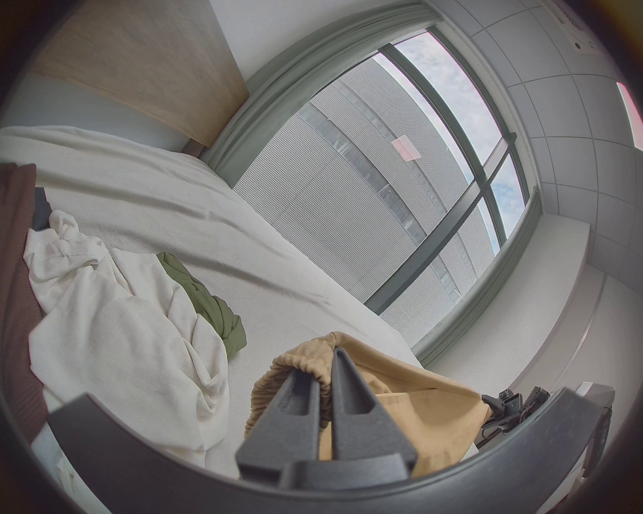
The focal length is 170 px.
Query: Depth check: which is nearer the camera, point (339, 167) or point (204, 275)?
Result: point (204, 275)
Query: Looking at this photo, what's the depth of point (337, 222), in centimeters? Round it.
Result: 117 centimetres
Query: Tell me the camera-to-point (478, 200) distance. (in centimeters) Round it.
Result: 116 centimetres
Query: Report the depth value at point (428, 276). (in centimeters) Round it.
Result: 133 centimetres
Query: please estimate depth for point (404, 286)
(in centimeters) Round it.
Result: 129 centimetres
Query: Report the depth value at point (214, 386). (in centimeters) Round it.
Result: 11 centimetres
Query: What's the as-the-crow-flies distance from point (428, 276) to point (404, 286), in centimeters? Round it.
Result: 27 centimetres
